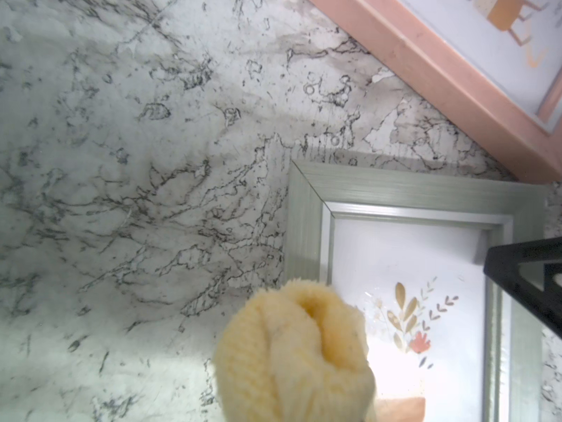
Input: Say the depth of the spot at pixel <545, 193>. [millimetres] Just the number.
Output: 115
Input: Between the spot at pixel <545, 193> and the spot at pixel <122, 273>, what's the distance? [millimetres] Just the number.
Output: 231
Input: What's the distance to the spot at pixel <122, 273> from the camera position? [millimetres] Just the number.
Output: 131
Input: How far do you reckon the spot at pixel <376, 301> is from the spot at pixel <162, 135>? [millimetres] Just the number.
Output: 140
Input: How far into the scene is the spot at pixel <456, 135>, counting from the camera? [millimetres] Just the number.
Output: 135
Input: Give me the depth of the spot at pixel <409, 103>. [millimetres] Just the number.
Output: 135
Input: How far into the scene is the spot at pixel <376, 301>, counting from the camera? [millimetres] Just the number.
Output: 122
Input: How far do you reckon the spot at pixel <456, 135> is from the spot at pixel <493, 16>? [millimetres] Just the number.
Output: 69
